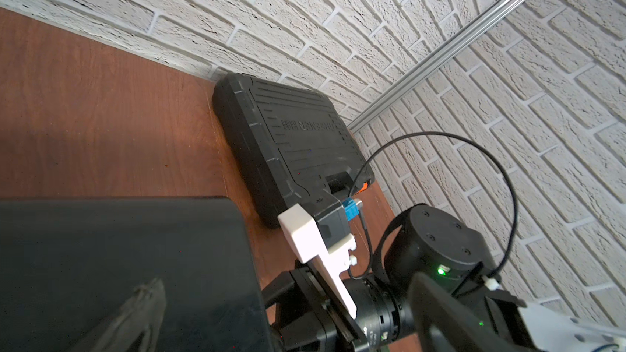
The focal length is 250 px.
Operator: What is the projected distance from the fingertips to the black tool case @ column 289, row 138 along the approach direction?
Robot: Around 34.6 centimeters
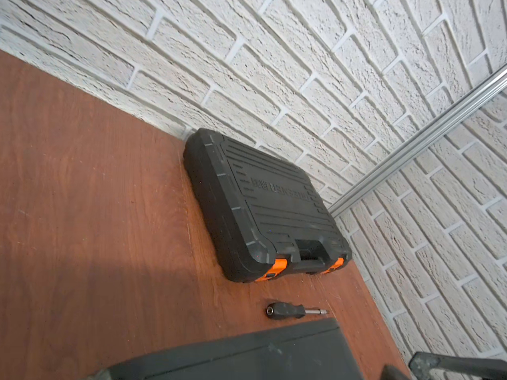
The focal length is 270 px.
Operator: What is the projected distance from the fingertips to the black tool case @ column 271, row 226 along the approach direction?
Robot: Around 33.3 centimeters
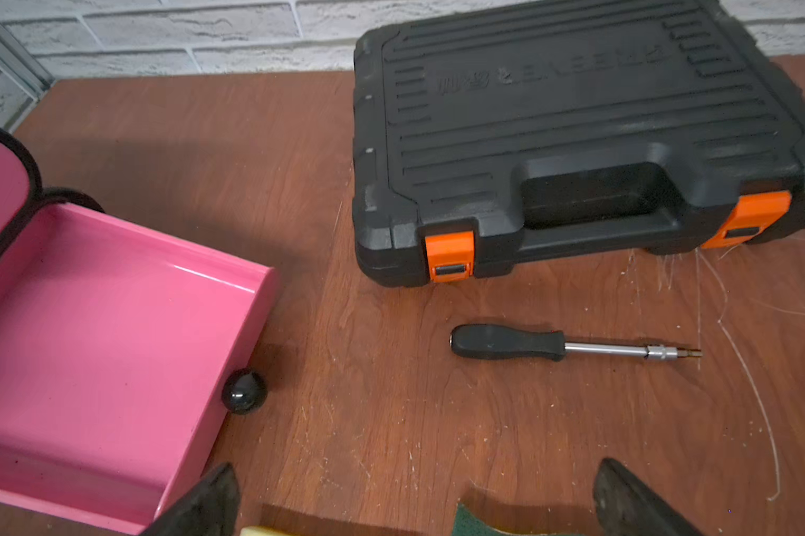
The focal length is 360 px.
Operator: What is the projected distance from the fingertips to the screwdriver @ column 476, row 341 along the approach direction?
Robot: Around 16.3 centimeters
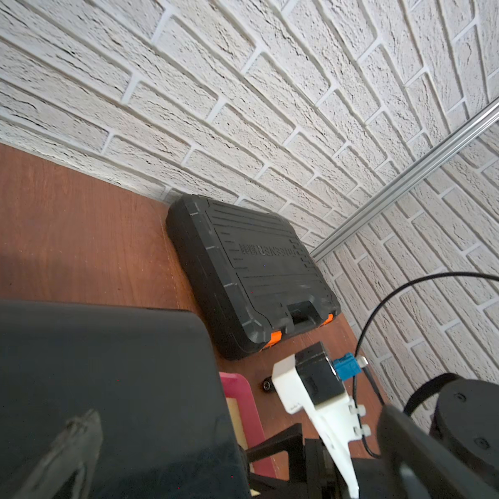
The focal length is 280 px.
Operator: What is the projected distance from the fingertips to the black tool case @ column 265, row 297 along the approach direction?
Robot: Around 31.9 centimeters
